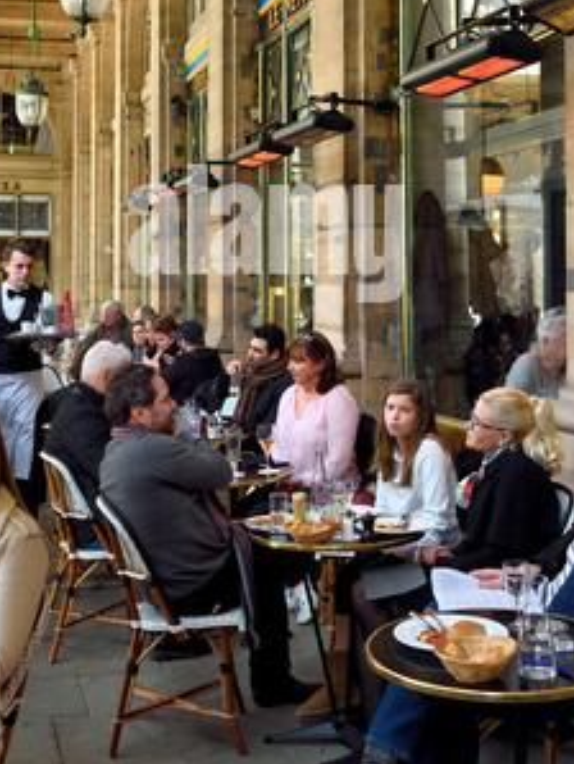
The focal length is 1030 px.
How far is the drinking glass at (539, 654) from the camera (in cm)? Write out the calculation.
Opposite edges: (536, 615), (538, 685)
Real size ≈ 17.7 cm
Size in the image = sqrt((538 - 536)^2 + (685 - 615)^2) = 70 px
Distance = focal length * real size / size in the image = 1030 * 17.7 / 70 = 260.4 cm
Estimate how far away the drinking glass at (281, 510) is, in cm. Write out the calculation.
Opposite edges: (279, 489), (279, 530)
Real size ≈ 17.7 cm
Size in the image = 530 - 489 = 41 px
Distance = focal length * real size / size in the image = 1030 * 17.7 / 41 = 444.7 cm
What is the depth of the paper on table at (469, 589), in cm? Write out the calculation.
Opposite edges: (433, 597), (513, 595)
Real size ≈ 25.3 cm
Size in the image = sqrt((513 - 433)^2 + (597 - 595)^2) = 80 px
Distance = focal length * real size / size in the image = 1030 * 25.3 / 80 = 325.7 cm
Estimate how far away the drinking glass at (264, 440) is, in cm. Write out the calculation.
Opposite edges: (265, 423), (265, 462)
Real size ≈ 24.0 cm
Size in the image = 462 - 423 = 39 px
Distance = focal length * real size / size in the image = 1030 * 24.0 / 39 = 633.8 cm
